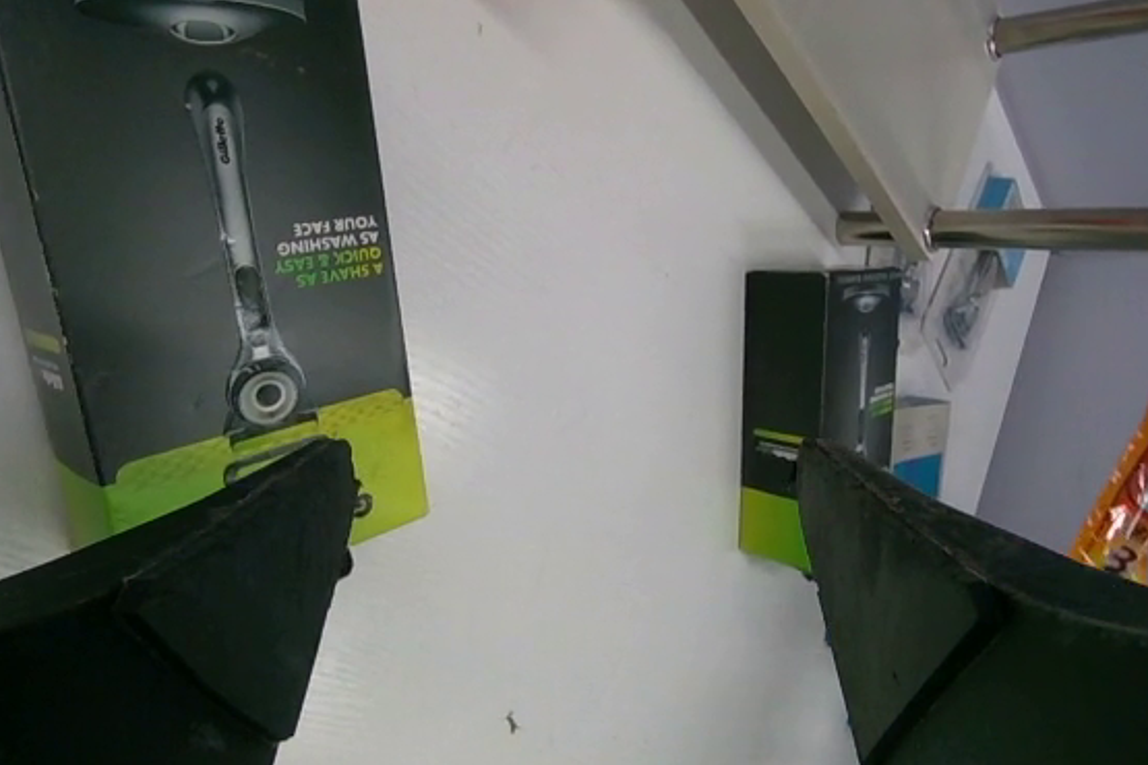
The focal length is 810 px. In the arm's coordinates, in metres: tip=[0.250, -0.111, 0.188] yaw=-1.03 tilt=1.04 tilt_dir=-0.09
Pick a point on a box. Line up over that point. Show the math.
Box: at (822, 329)
Going straight down, the gripper lands at: (280, 389)
Error right in the picture: about 0.313 m
Error up in the picture: about 0.001 m
Picture right, in the arm's axes = (cos(yaw), sin(yaw)) = (cos(-1.03), sin(-1.03)) = (0.515, -0.857)
Picture up, in the arm's axes = (-sin(yaw), cos(yaw)) = (0.857, 0.515)
Move = error right * picture right + error up * picture up = 0.313 * (0.515, -0.857) + 0.001 * (0.857, 0.515) = (0.162, -0.268) m
Target = tip + move = (0.250, -0.111) + (0.162, -0.268) = (0.412, -0.379) m
Length of the move = sqrt(0.162^2 + (-0.268)^2) = 0.313 m
Lined up before moving (within 0.02 m)? 0.313 >= 0.02, so no
